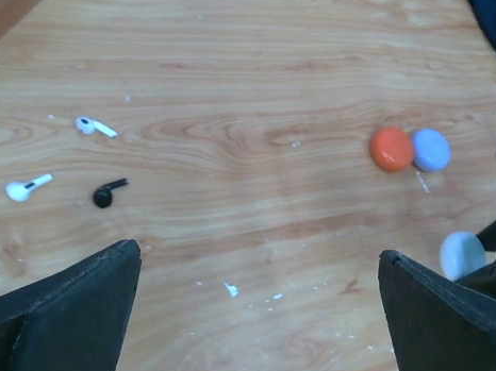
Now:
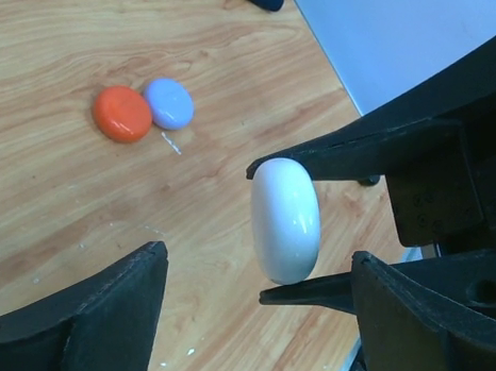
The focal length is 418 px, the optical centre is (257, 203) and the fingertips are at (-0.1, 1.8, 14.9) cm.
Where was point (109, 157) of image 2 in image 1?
[372, 178]
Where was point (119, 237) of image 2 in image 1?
[364, 238]
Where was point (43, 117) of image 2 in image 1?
[335, 139]
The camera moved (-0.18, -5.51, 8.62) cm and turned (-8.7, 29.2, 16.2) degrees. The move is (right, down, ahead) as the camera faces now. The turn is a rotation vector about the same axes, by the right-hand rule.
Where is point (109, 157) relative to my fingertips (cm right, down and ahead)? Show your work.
Same point in image 1: (372, 178)
Lens distortion: small
With the camera's turn undone = (372, 178) rotated by (8.7, -29.2, -16.2) degrees = (135, 112)
Disparity in y = 112 - 157 = -45 px
Pixels from centre = 112 - 203 = -91 px
Depth = (focal length * move down - pixels from centre * move ahead) / disparity = (418 * (-5.51) - (-91) * 8.62) / (-45) = (-2303.18 - (-784.42)) / (-45) = -1518.76 / (-45) = 33.8 cm
Right of the camera = (x - centre x) * depth / focal length = (109 - 257) * 33.8 / 418 = -12.0 cm
Down from the camera = (y - centre y) * depth / focal length = (157 - 203) * 33.8 / 418 = -3.7 cm
From the fingertips = (right, down, depth) - fingertips = (-12.0, -3.7, 33.8) - (-0.1, 1.8, 14.9) = (-11.9, -5.5, 18.9) cm
Between the fingers? no
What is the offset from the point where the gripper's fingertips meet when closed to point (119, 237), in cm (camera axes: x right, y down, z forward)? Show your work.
Same point in image 1: (364, 238)
Lens distortion: small
With the camera's turn undone = (364, 238) rotated by (8.7, -29.2, -16.2) degrees = (145, 173)
Disparity in y = 173 - 237 = -64 px
Pixels from centre = 173 - 203 = -30 px
Depth = (focal length * move down - pixels from centre * move ahead) / disparity = (418 * (-5.51) - (-30) * 8.62) / (-64) = (-2303.18 - (-258.6)) / (-64) = -2044.58 / (-64) = 31.9 cm
Right of the camera = (x - centre x) * depth / focal length = (119 - 257) * 31.9 / 418 = -10.5 cm
Down from the camera = (y - centre y) * depth / focal length = (237 - 203) * 31.9 / 418 = 2.6 cm
From the fingertips = (right, down, depth) - fingertips = (-10.5, 2.6, 31.9) - (-0.1, 1.8, 14.9) = (-10.4, 0.8, 17.0) cm
Between the fingers? no
